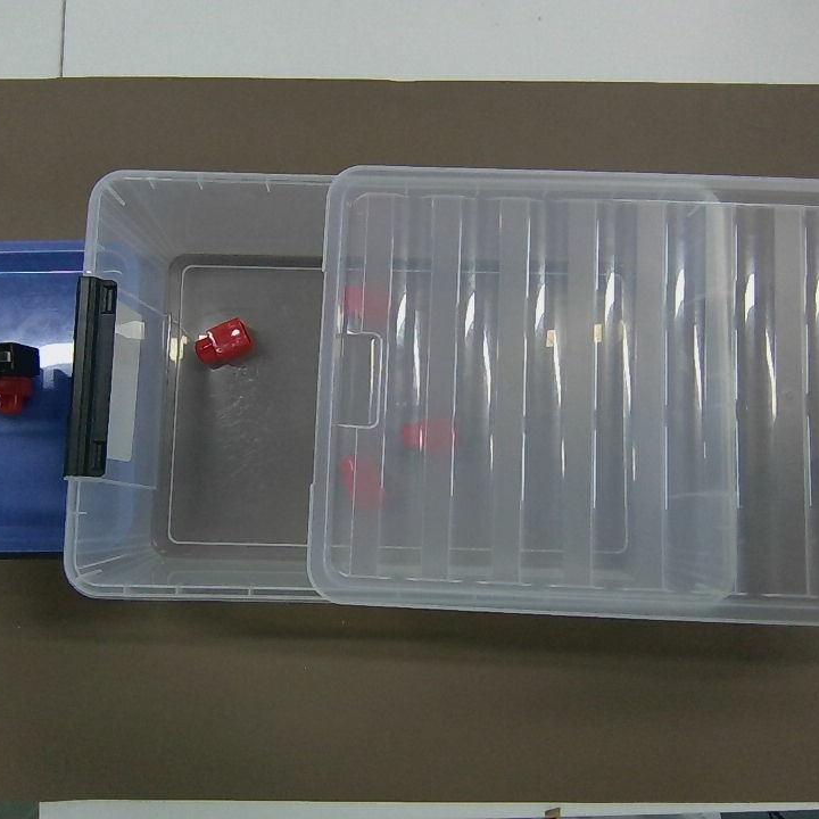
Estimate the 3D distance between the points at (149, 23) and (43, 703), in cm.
77.0
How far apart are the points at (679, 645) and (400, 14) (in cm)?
77.9
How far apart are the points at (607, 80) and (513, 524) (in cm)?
55.3
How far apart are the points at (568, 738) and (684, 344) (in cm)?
43.0
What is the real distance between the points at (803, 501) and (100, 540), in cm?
67.5
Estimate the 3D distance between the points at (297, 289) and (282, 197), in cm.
10.7
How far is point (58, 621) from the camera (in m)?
0.83
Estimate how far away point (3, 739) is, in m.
0.81
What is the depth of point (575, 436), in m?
0.68
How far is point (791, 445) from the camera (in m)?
0.67
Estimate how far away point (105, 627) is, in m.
0.84
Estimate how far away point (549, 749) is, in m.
0.82
